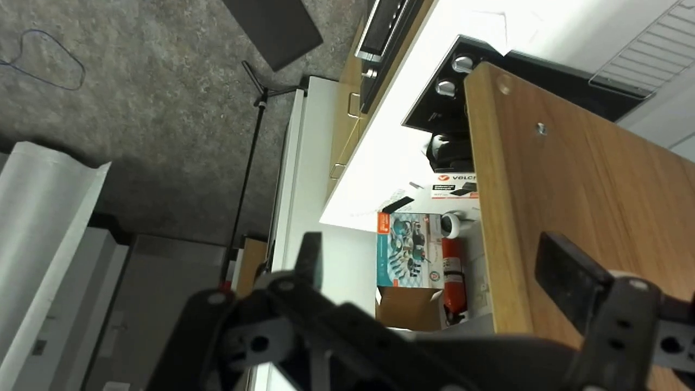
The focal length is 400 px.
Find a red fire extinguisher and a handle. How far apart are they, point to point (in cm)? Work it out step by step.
Red fire extinguisher: at (454, 284), depth ≈ 142.7 cm
Handle: at (351, 115), depth ≈ 141.1 cm
Offset across the image ≈ 70.6 cm
Depth offset = 142.7 − 141.1 = 1.6 cm
Total distance = √(offset across the image² + depth offset²) = √(70.6² + 1.6²) = 70.6 cm
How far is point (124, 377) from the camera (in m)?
4.319
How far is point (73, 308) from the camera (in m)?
4.347
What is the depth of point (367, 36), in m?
1.172
